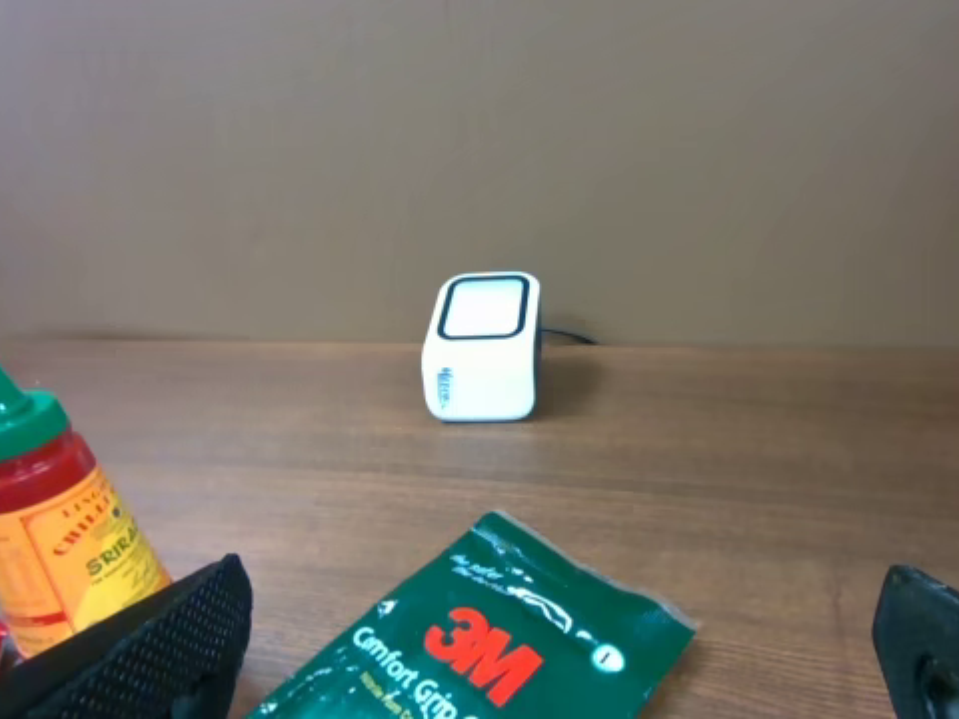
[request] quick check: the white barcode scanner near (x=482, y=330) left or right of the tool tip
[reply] Left.
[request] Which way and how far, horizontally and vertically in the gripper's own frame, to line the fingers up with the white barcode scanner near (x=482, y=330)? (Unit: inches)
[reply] Left by 2.7in and down by 5.0in.
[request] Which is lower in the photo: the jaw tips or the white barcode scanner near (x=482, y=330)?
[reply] The jaw tips.
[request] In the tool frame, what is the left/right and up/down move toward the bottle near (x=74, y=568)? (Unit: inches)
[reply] Left by 7.8in and down by 4.5in.
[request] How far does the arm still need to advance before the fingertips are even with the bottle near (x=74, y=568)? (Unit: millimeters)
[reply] 126mm.
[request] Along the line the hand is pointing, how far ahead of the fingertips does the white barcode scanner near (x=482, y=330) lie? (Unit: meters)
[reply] 0.413m.
